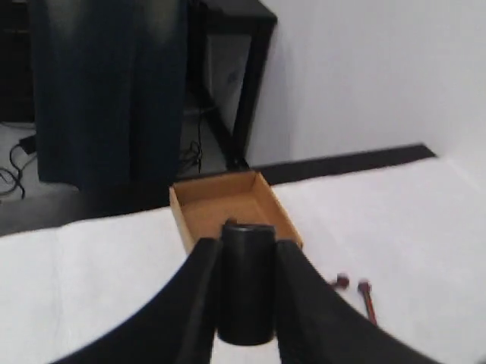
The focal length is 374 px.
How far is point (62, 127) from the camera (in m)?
1.151
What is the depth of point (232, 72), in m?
1.759
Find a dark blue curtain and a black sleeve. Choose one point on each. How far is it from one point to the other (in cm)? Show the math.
Dark blue curtain: at (107, 84), depth: about 97.6 cm
Black sleeve: at (244, 291), depth: about 11.1 cm
Offset across the image: about 43.1 cm
Depth offset = 97.6 - 11.1 = 86.5 cm
Total distance = sqrt(offset across the image^2 + depth offset^2) = sqrt(43.1^2 + 86.5^2) = 96.6 cm
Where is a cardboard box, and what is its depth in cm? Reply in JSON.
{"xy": [216, 208], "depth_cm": 59.9}
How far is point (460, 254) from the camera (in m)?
0.627
